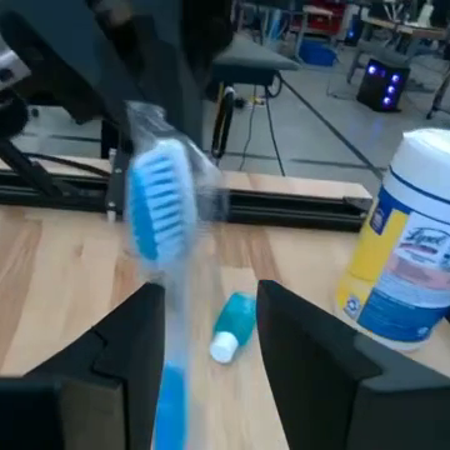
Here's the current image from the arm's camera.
How much space is there between your fingertips and the toothbrush? Tell me briefly. About 1.1 inches from the toothbrush.
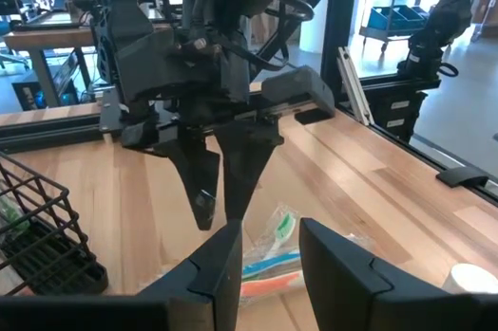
How much space is there between your fingertips and the toothbrush at (253, 269)? Tell me briefly. About 6.7 inches from the toothbrush at (253, 269).
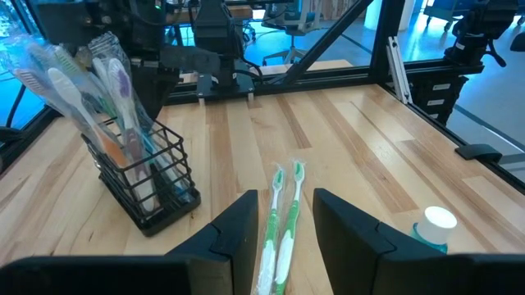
How much space is there between your fingertips and the small teal bottle? Tell me briefly. About 6.3 inches from the small teal bottle.
